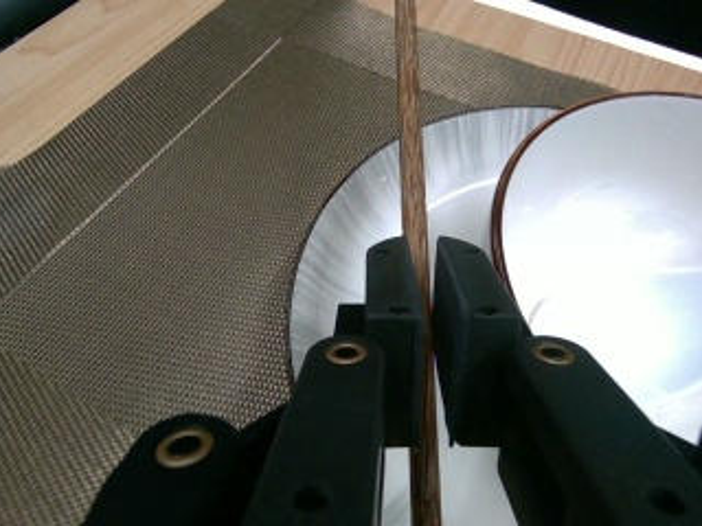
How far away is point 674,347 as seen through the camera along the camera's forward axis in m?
0.131

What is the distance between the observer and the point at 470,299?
0.081 m

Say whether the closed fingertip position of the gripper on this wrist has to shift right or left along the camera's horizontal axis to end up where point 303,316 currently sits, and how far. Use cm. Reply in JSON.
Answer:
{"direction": "left", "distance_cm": 3.1}

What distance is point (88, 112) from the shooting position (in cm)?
24.3

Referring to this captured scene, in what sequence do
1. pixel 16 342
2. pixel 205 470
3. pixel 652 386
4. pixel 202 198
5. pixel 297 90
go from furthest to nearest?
1. pixel 297 90
2. pixel 202 198
3. pixel 16 342
4. pixel 652 386
5. pixel 205 470

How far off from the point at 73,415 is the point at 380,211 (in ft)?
0.422

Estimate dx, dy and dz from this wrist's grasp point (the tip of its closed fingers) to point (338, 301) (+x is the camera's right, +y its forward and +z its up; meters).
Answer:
(-0.020, 0.053, -0.006)

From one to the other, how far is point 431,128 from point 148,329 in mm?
132

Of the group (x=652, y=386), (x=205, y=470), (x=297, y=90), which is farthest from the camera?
(x=297, y=90)

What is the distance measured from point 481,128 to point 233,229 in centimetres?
11.0

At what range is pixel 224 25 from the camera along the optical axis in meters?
0.277

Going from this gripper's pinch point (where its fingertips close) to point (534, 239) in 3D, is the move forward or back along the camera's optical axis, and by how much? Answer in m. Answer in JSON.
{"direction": "forward", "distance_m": 0.034}

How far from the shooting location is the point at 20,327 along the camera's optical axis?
7.23 inches

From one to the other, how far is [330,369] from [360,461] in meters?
0.018

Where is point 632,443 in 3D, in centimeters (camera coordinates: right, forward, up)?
(3.3, 5.3, -2.1)

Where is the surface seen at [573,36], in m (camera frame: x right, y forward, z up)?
(0.128, 0.266, 0.131)

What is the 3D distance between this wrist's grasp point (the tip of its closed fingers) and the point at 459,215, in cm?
8.5

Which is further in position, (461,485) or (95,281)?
(95,281)

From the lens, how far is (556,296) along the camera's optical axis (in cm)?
15.1

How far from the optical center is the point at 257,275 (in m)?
0.192

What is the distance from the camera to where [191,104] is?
24.4 centimetres

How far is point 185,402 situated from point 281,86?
16.3cm

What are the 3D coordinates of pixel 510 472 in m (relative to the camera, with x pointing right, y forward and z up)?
(0.026, 0.075, -0.034)

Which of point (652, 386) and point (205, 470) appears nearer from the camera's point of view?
point (205, 470)

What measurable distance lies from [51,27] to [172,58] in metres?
0.081

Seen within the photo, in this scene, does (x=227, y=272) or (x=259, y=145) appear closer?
(x=227, y=272)

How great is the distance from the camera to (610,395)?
6.2 cm
